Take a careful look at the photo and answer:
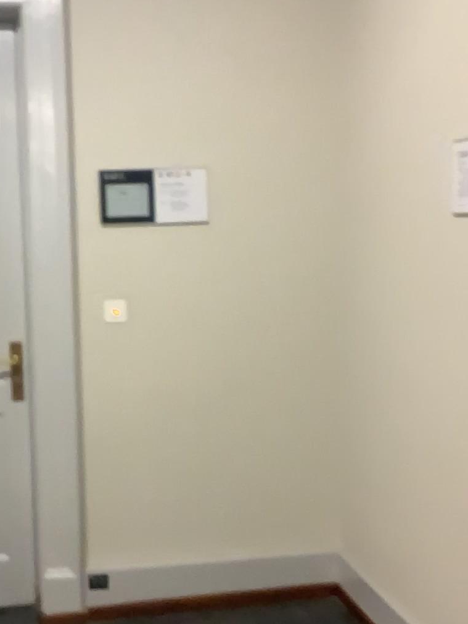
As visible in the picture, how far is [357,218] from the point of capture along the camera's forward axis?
382 centimetres

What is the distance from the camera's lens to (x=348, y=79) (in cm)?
388

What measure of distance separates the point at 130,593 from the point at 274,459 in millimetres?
767

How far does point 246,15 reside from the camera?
379 centimetres

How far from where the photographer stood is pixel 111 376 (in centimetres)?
381

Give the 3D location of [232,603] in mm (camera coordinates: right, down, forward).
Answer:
(-7, 1147, 3935)

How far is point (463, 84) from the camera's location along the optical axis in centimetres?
289

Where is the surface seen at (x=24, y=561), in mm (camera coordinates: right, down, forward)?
(-839, 998, 3939)

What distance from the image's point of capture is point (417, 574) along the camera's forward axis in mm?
3345

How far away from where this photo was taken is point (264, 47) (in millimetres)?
3823

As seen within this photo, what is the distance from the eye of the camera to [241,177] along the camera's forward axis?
386cm

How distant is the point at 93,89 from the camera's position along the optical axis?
3691mm

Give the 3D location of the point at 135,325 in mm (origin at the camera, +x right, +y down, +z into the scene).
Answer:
(-381, 51, 3818)
